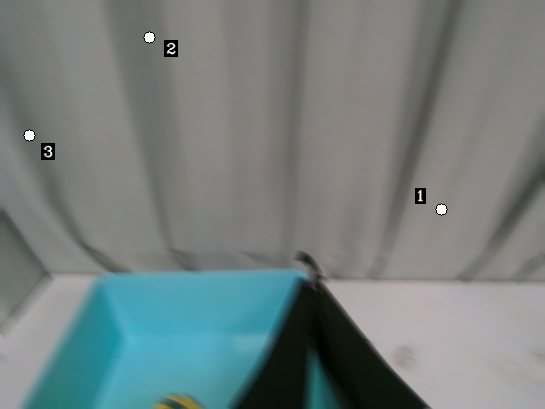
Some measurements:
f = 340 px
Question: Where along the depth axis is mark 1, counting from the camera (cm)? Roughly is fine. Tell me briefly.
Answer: I'd say 42 centimetres.

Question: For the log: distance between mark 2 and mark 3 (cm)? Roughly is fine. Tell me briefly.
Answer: 18 centimetres

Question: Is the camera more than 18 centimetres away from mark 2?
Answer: yep

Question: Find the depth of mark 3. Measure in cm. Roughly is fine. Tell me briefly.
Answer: Roughly 37 centimetres.

